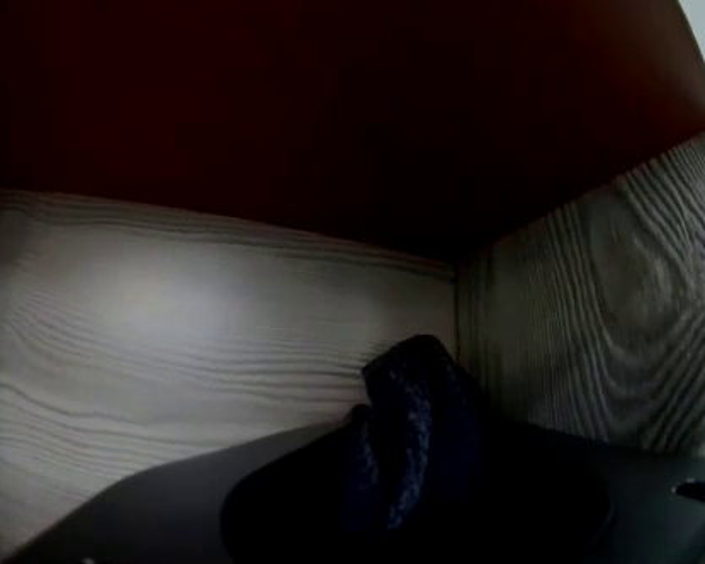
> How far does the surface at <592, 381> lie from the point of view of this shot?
6cm
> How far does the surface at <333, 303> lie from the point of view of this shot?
12cm
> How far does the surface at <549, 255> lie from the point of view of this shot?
8cm
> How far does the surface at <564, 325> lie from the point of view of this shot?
7cm
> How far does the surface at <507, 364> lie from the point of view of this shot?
9cm
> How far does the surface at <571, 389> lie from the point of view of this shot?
6cm
